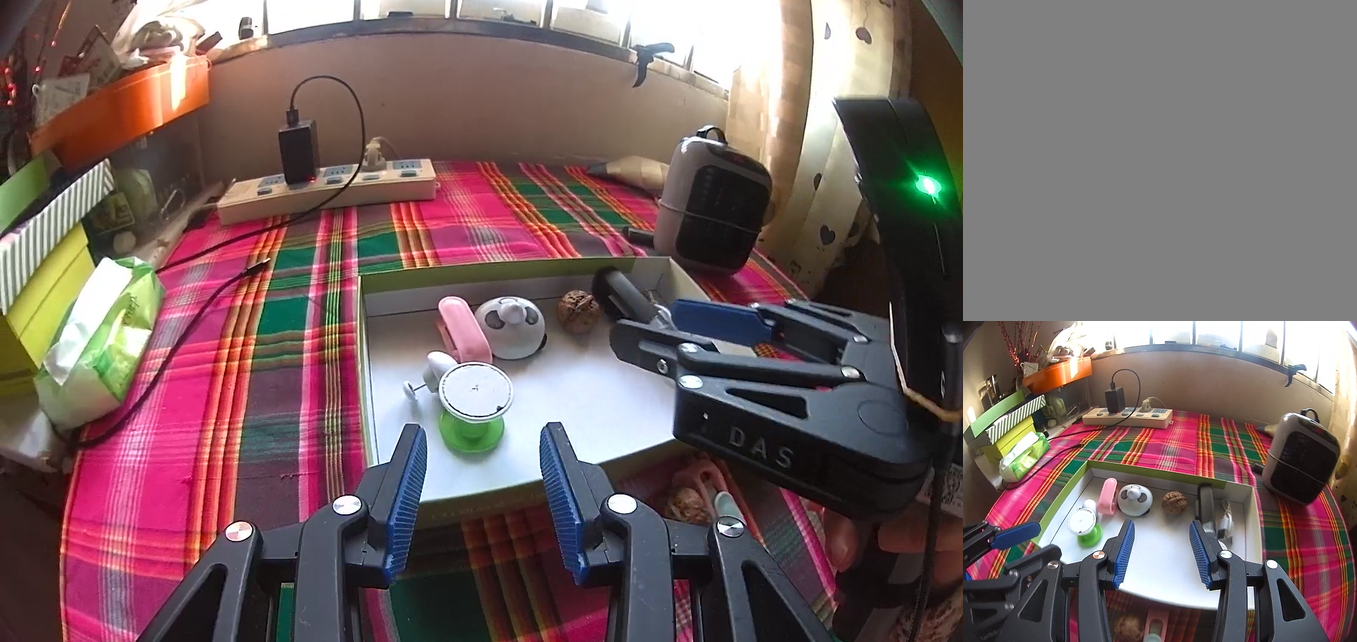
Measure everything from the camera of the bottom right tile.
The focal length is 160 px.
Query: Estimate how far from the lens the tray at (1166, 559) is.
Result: Depth: 156 millimetres.
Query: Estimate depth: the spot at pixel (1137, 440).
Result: Approximately 324 millimetres.
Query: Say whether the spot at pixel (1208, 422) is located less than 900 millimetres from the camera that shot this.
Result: yes
